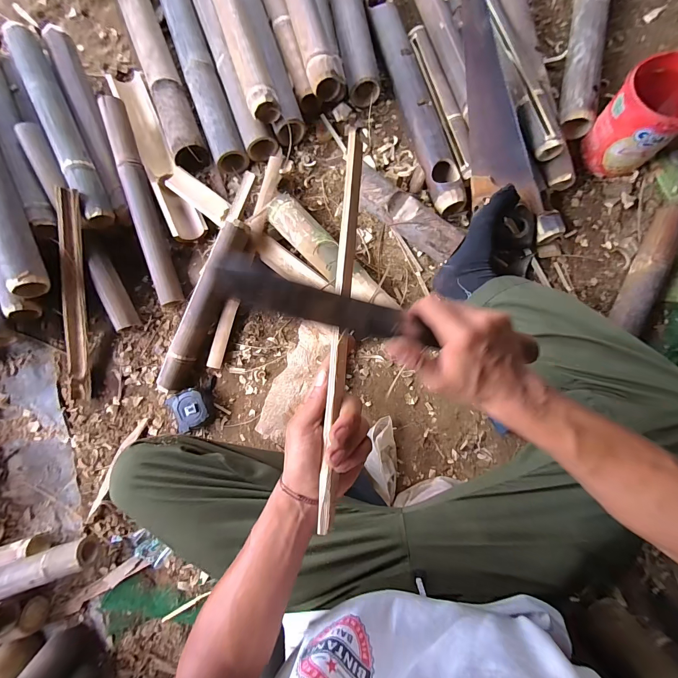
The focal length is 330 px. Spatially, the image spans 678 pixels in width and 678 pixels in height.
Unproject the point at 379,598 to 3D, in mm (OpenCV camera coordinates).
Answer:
(43, 277, 348)

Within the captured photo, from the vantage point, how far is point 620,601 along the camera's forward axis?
60.7cm

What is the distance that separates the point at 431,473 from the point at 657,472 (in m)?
0.444

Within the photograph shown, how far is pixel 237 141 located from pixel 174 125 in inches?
5.71

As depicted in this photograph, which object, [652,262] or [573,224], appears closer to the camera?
[652,262]

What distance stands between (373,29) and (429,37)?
13.1 cm

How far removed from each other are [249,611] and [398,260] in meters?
0.636

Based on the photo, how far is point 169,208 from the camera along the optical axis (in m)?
0.730

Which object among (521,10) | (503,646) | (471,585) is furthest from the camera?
(521,10)

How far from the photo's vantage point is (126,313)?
71.2 centimetres

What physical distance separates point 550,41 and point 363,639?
117.5 centimetres

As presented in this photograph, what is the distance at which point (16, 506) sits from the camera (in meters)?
0.694

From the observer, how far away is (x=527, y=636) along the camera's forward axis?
29.0 cm

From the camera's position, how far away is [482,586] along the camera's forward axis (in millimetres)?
395

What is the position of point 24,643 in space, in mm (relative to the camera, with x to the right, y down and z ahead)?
(-599, 579, 620)

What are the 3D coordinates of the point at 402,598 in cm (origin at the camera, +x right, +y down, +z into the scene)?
(6.9, 27.9, 35.1)

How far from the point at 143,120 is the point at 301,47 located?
42.1cm

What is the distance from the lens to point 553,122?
2.047ft

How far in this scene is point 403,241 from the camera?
724mm

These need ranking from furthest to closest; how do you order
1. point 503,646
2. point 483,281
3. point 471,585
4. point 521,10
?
point 521,10
point 483,281
point 471,585
point 503,646

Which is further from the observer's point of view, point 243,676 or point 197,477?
point 197,477

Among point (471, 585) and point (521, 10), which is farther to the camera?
point (521, 10)

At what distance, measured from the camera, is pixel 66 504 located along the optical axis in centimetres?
69.3
